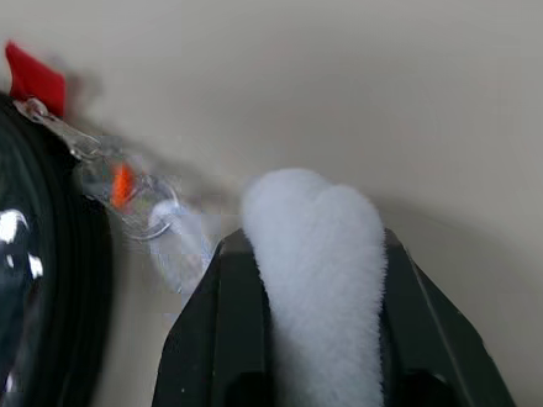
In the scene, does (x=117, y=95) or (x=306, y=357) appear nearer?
(x=306, y=357)

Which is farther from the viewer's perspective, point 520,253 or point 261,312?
point 520,253

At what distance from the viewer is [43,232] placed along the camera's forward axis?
0.110m

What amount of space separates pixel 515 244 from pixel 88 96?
0.116m

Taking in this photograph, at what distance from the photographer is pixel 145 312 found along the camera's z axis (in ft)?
0.380

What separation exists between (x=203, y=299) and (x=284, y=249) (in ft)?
0.045

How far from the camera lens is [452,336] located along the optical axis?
65 millimetres

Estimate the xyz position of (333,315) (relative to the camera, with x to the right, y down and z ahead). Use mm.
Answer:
(8, 15, 65)

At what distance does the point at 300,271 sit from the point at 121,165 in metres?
0.071

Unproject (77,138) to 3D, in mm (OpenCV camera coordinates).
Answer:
(-51, -17, 125)

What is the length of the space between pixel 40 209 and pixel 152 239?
2.7 cm

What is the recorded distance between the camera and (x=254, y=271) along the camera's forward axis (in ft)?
0.238

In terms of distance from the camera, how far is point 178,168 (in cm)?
12.3

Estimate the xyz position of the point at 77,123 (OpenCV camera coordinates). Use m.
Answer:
(-0.055, -0.023, 0.135)

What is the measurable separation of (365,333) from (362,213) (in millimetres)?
19

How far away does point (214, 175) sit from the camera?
12.0 centimetres

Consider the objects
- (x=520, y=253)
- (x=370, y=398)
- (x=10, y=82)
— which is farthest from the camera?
(x=10, y=82)

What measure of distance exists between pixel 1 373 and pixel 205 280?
62 mm

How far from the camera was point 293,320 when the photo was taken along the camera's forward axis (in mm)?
66

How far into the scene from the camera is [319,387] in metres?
0.062

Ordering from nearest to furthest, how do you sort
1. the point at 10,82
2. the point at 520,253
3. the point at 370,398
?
the point at 370,398 < the point at 520,253 < the point at 10,82

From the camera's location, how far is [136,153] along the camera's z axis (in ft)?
0.417
